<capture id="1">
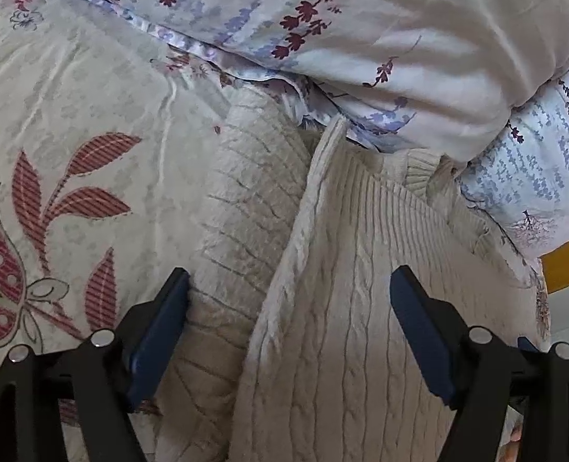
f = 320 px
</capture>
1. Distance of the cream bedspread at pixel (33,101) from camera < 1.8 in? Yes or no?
No.
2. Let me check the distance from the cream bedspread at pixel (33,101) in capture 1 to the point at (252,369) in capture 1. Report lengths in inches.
5.4 in.
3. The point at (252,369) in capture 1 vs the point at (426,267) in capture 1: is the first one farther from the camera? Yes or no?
No.
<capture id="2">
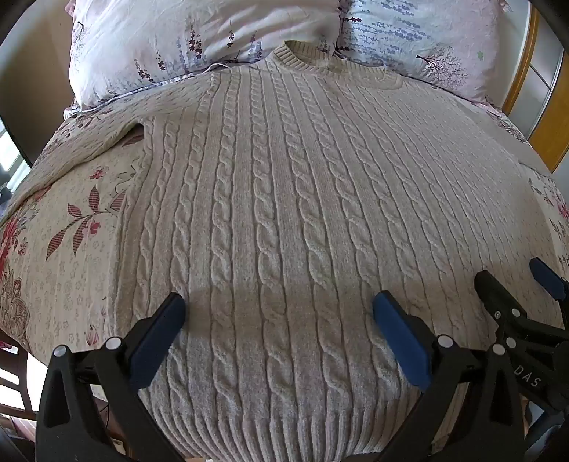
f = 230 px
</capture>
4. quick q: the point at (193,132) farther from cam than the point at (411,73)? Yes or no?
No.
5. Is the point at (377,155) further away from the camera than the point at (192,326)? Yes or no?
Yes.
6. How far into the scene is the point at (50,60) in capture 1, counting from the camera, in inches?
4.1 in.
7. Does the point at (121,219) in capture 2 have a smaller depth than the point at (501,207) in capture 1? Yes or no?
Yes.
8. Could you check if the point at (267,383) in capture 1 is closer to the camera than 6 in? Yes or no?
Yes.
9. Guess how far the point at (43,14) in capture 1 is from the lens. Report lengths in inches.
4.0 in.
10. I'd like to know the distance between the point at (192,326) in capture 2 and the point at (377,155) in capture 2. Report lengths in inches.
6.9 in.
